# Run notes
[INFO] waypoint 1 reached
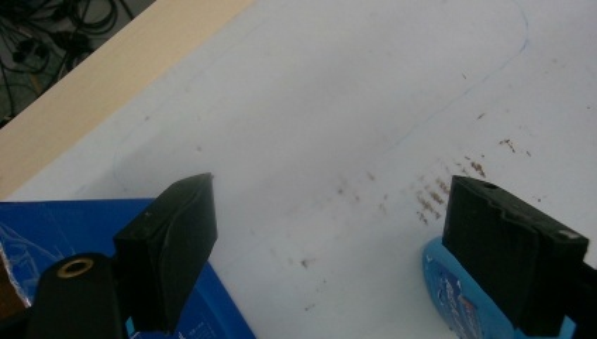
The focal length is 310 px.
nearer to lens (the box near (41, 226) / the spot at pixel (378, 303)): the box near (41, 226)
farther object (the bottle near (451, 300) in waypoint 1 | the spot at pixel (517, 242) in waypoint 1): the bottle near (451, 300) in waypoint 1
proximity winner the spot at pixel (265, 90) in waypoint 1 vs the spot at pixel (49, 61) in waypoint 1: the spot at pixel (265, 90) in waypoint 1
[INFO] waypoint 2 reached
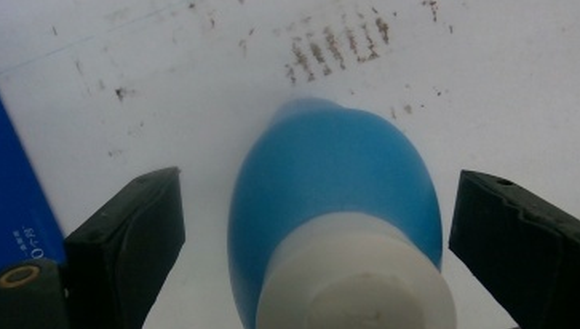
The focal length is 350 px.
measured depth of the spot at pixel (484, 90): 23.4 cm
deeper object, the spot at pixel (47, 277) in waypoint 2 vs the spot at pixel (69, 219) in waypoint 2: the spot at pixel (69, 219) in waypoint 2
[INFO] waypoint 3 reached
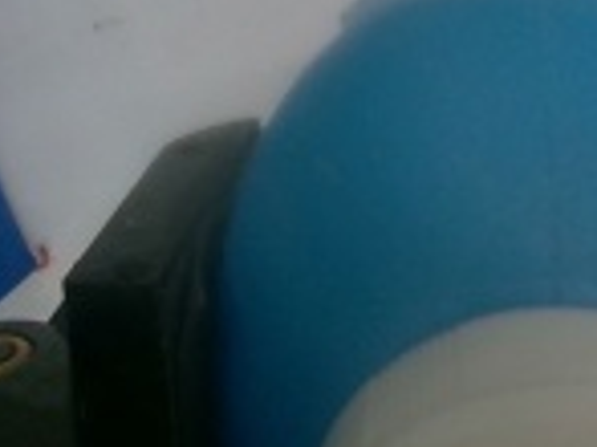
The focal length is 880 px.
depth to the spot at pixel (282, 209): 8.3 cm
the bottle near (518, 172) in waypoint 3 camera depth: 7.3 cm
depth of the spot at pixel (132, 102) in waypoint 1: 32.8 cm
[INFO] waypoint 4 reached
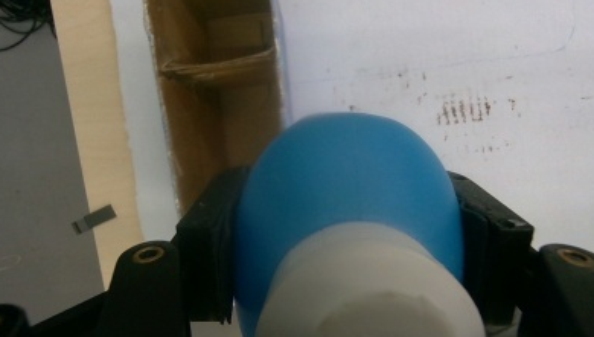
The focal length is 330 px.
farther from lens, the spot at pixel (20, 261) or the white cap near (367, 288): the spot at pixel (20, 261)
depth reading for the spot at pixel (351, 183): 7.6 cm
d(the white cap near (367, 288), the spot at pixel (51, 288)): 151.3 cm
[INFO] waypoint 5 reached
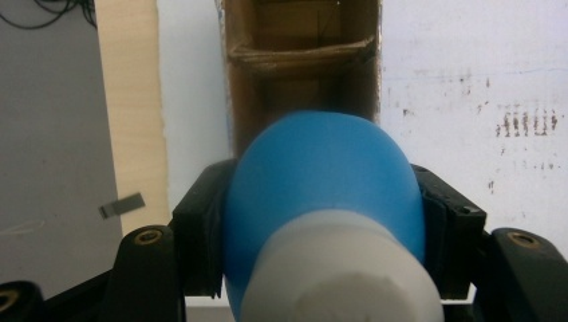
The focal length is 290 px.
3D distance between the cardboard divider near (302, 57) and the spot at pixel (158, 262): 19.7 cm
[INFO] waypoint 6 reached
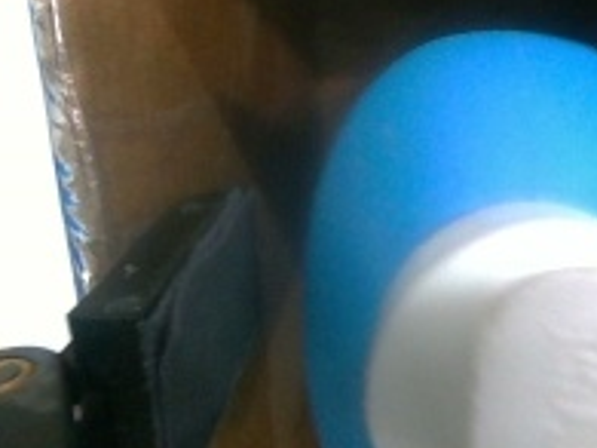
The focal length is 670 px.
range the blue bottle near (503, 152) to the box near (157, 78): 6.3 cm
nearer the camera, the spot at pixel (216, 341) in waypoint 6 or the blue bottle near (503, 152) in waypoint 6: the blue bottle near (503, 152) in waypoint 6
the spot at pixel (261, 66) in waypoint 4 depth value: 31.2 cm
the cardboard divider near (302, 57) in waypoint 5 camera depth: 22.6 cm
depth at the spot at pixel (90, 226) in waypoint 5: 111.2 cm
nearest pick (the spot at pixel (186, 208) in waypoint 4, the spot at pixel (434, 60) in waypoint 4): the spot at pixel (186, 208) in waypoint 4
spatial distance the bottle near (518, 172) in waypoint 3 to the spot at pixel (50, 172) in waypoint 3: 29.7 cm
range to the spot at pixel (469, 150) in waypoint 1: 27.7 cm
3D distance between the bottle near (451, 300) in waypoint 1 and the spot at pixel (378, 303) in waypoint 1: 8.3 cm
